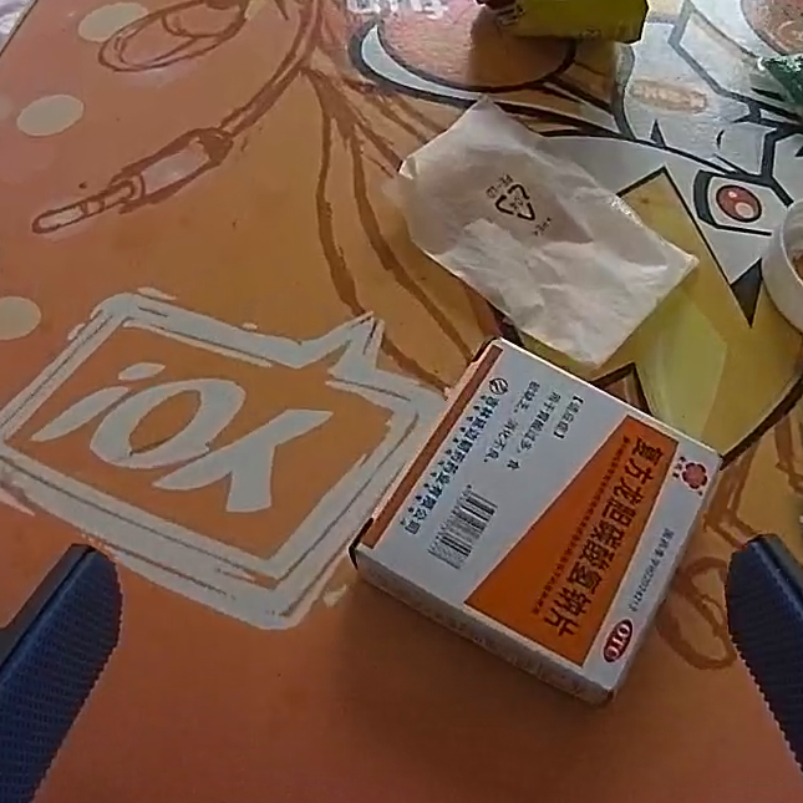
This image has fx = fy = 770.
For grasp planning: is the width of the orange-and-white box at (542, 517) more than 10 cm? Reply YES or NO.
NO
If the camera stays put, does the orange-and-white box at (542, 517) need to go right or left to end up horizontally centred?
left
